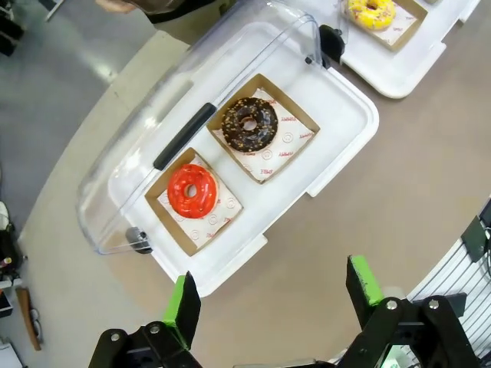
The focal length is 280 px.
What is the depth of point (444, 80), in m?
0.388
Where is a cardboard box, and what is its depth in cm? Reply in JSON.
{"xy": [258, 82], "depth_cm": 44.7}
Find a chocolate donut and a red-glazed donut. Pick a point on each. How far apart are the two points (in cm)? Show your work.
Chocolate donut: at (249, 110), depth ≈ 43.9 cm
Red-glazed donut: at (196, 206), depth ≈ 45.3 cm
Difference in the image plane ≈ 17.8 cm
Depth difference = 45.3 - 43.9 = 1.4 cm
Distance = sqrt(difference in the image plane^2 + depth difference^2) = sqrt(17.8^2 + 1.4^2) = 17.9 cm
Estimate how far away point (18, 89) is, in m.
1.940
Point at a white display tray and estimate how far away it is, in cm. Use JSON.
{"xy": [347, 116], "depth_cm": 42.2}
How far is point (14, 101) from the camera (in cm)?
194.6
